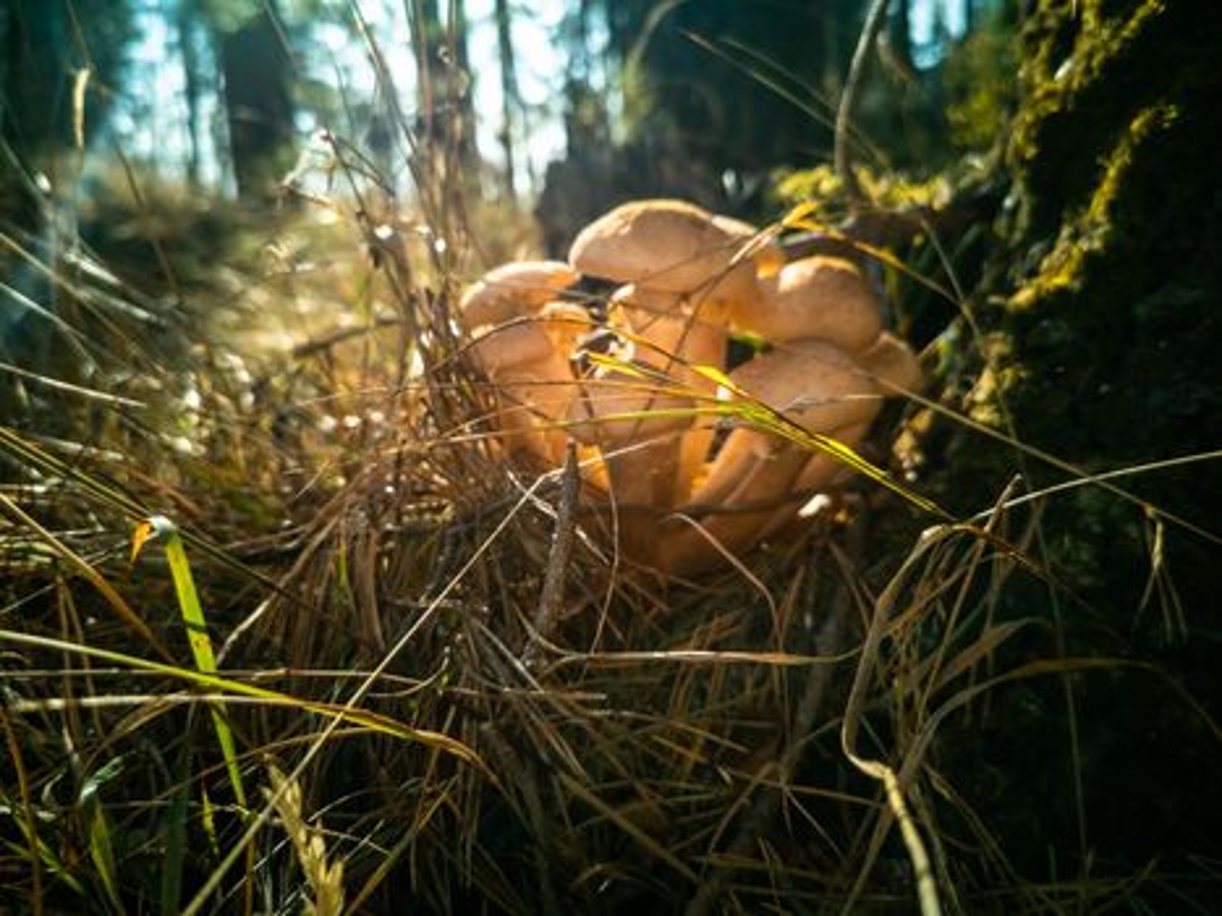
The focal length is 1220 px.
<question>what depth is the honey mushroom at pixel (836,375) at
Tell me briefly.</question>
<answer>About 325 mm from the camera.</answer>
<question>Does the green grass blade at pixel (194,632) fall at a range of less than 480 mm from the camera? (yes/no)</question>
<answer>yes</answer>
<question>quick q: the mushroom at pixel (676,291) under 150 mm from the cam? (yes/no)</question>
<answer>no</answer>
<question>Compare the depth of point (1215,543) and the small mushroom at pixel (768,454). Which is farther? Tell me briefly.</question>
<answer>The farther one is the small mushroom at pixel (768,454).</answer>
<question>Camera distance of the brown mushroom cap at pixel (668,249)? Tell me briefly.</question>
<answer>Depth: 325 mm.</answer>
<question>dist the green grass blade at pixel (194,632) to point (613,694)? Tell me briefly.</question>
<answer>Straight line: 104 mm.</answer>
